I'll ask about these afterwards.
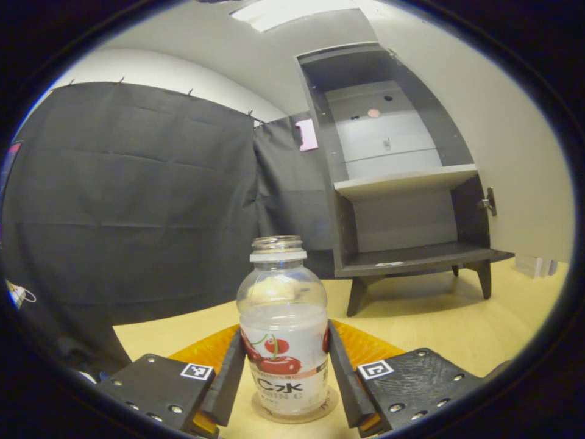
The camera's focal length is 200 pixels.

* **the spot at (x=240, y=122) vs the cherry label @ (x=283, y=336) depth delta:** 132 centimeters
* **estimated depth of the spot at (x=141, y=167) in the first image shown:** 73 centimeters
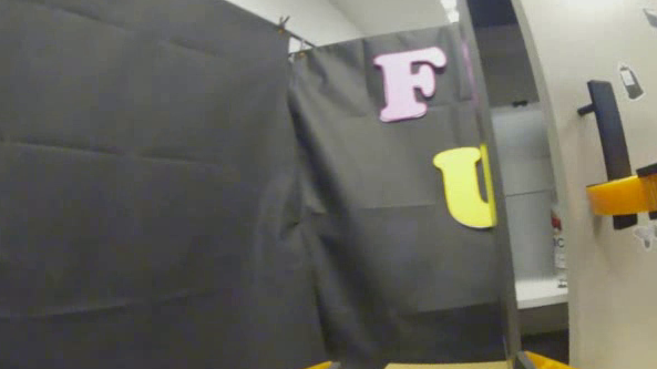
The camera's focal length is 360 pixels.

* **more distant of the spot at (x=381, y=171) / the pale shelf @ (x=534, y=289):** the spot at (x=381, y=171)
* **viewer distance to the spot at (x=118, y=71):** 82 centimeters
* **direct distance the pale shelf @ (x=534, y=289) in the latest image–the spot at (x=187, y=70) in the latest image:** 115 centimeters
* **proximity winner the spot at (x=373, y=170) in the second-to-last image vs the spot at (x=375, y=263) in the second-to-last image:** the spot at (x=375, y=263) in the second-to-last image
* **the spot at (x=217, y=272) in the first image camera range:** 98 centimeters
